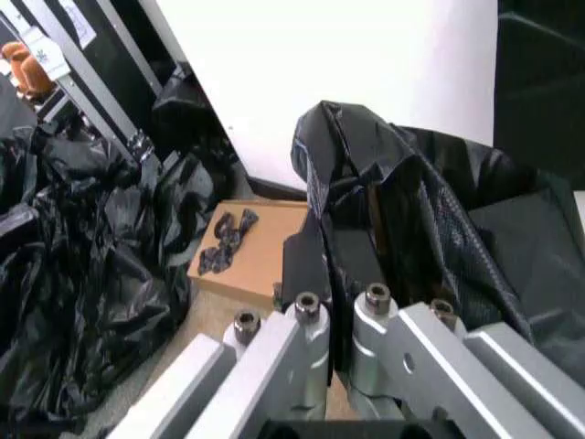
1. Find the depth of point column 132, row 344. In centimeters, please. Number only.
74.2
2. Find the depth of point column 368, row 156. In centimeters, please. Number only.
12.8
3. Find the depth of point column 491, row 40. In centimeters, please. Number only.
30.9
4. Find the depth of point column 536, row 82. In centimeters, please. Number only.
26.9
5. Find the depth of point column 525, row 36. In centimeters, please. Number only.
25.2
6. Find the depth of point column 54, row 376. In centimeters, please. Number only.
77.6
